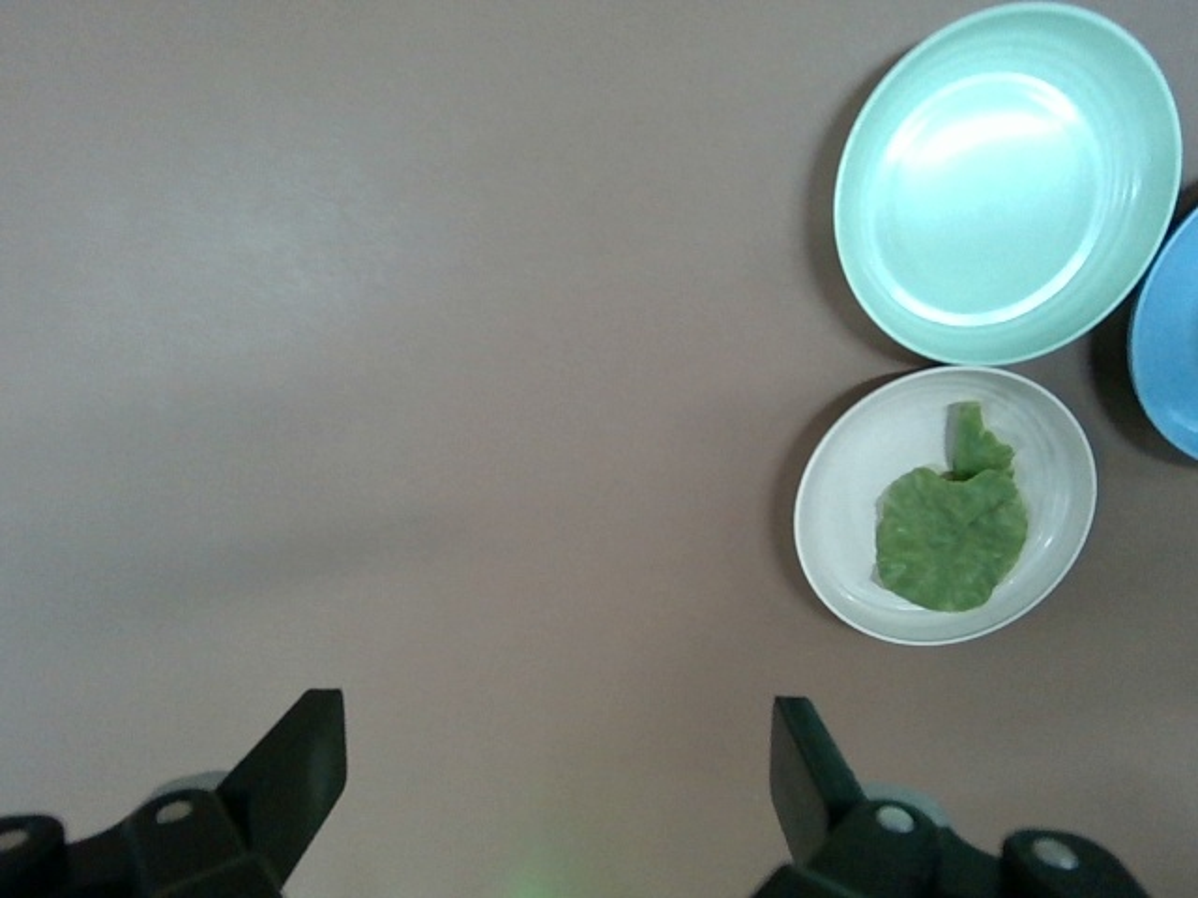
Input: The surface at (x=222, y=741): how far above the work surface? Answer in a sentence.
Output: The surface at (x=222, y=741) is 0.0 centimetres above the work surface.
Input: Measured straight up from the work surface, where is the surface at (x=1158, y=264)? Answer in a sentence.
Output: Relative to the work surface, the height of the surface at (x=1158, y=264) is 3.0 centimetres.
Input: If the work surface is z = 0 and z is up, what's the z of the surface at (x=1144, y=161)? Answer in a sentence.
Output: Measured up from the work surface, the surface at (x=1144, y=161) is at 1.9 centimetres.
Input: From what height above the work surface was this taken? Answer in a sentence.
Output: The lens's height over the work surface is 47.2 centimetres.
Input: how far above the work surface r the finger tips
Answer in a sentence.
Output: To bring its tips level with the work surface, the hand must descend 33.4 centimetres.
